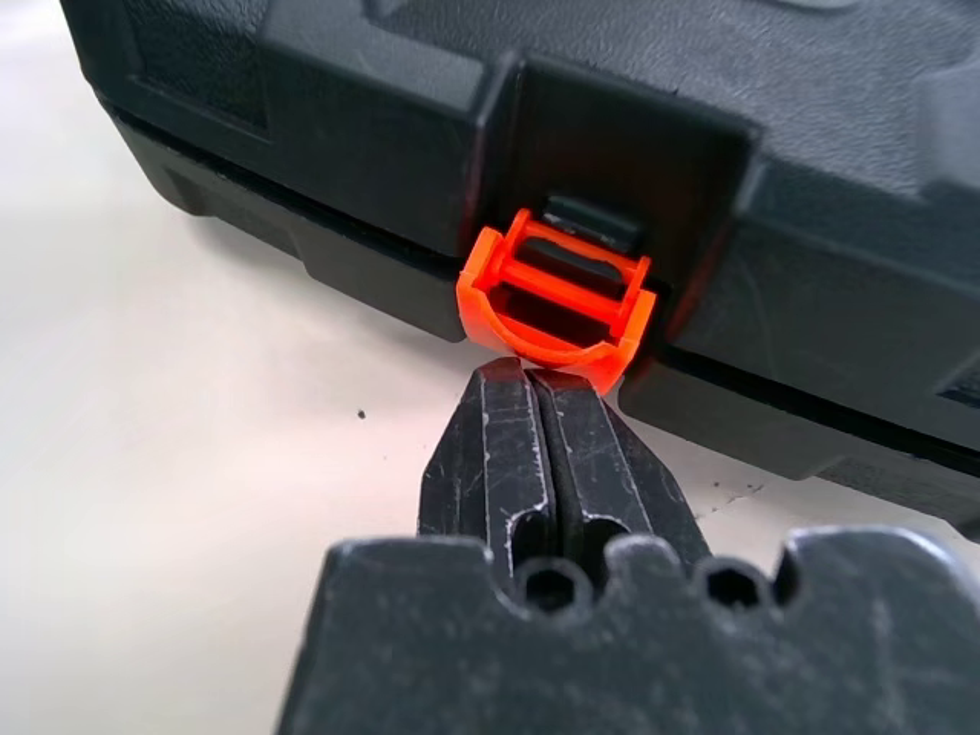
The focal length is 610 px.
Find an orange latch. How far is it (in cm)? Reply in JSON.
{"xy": [545, 297], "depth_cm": 9.1}
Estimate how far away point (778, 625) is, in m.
0.045
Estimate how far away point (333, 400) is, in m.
0.130
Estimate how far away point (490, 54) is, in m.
0.082
